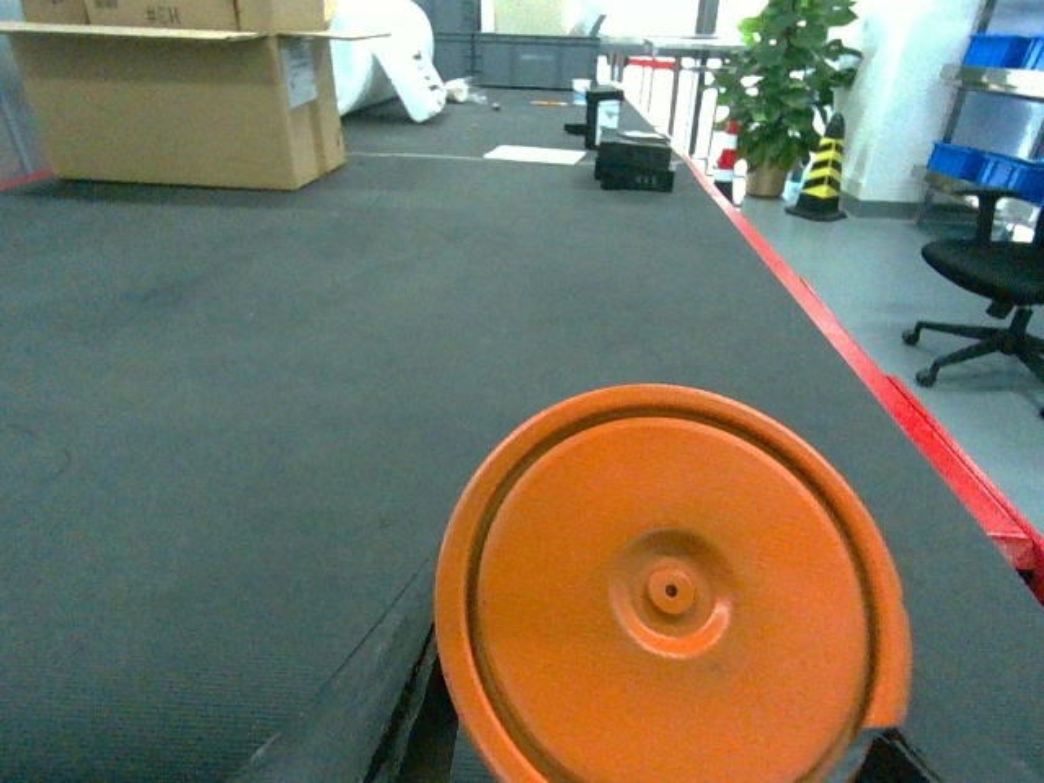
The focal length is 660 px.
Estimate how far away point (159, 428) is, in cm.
51.2
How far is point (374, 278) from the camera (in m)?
0.816
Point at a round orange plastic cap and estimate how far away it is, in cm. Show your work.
Pixel: (669, 599)
Opposite edges: (436, 583), (898, 583)
Span in the image = 898 − 436 = 462 px
Physical span ≈ 4.7 cm
Depth = focal length × physical span ÷ span in the image = 660 × 4.7 ÷ 462 = 6.7 cm
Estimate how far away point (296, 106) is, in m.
1.138
